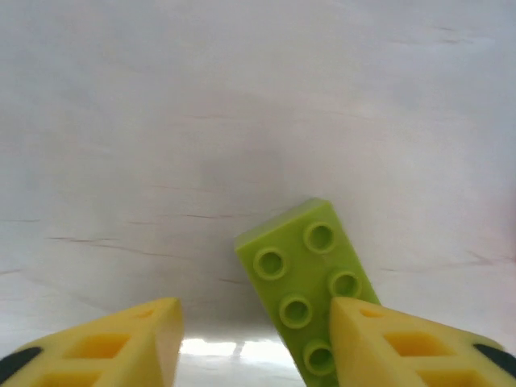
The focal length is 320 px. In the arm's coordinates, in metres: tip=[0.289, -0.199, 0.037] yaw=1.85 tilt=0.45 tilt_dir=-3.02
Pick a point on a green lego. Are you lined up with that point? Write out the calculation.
Green lego: pixel (300, 260)
Going straight down, the gripper lands at: (251, 292)
Error right in the picture ≈ 0.013 m
Error up in the picture ≈ 0.016 m
Picture right, in the arm's axes = (cos(yaw), sin(yaw)) = (cos(1.85), sin(1.85)) = (-0.276, 0.961)
Picture up, in the arm's axes = (-sin(yaw), cos(yaw)) = (-0.961, -0.276)
Move = error right · picture right + error up · picture up = 0.013 · (-0.276, 0.961) + 0.016 · (-0.961, -0.276) = (-0.019, 0.008) m
New position = tip + move = (0.289, -0.199) + (-0.019, 0.008) = (0.270, -0.191) m
Distance to move = √((-0.019)² + 0.008²) = 0.021 m
Lined up (within 0.02 m)? 0.021 ≥ 0.02, so no
